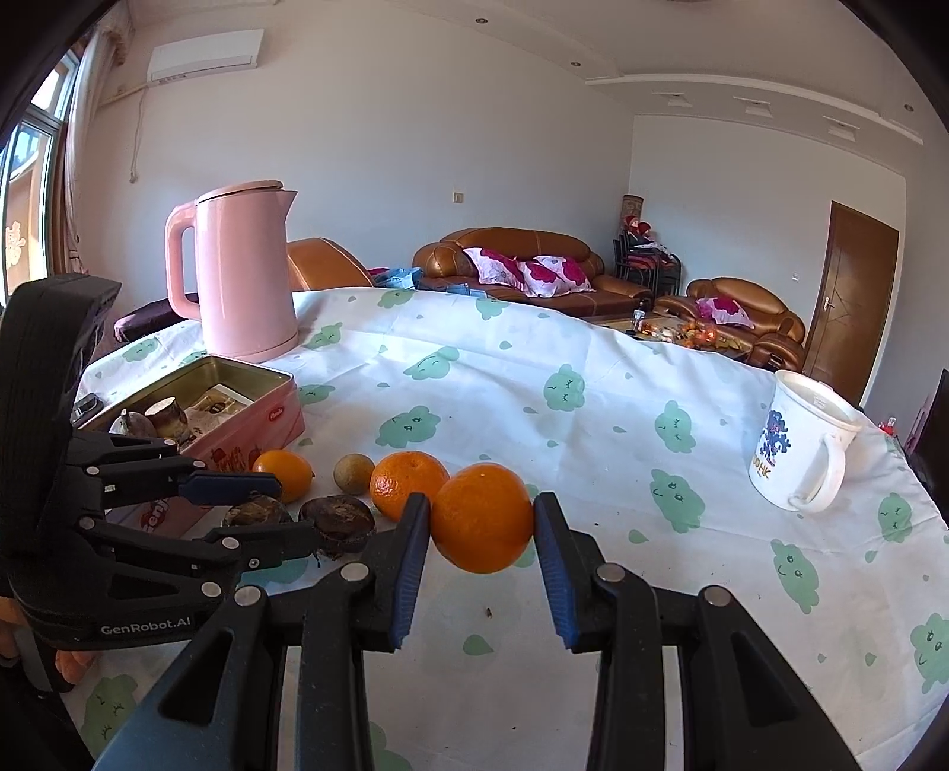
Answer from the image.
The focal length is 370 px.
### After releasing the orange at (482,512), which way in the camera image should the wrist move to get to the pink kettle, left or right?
Left

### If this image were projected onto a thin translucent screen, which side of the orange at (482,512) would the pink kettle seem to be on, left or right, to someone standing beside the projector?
Left

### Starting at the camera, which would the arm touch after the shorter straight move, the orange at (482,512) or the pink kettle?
The orange

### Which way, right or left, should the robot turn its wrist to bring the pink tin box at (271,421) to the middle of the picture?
Left

